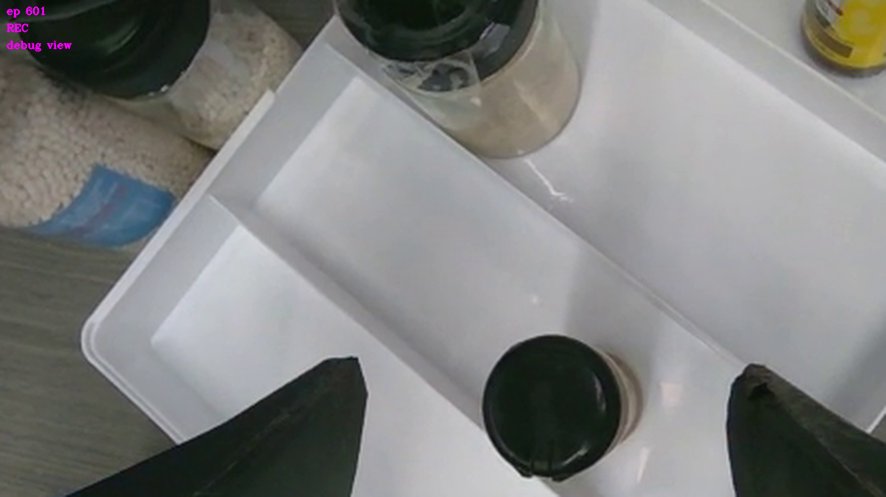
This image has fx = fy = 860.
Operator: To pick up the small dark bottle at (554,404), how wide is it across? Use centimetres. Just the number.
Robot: 4.2
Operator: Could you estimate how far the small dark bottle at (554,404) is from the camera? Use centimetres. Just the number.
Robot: 24.6
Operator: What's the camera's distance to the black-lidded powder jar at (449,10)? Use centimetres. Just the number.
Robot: 26.3
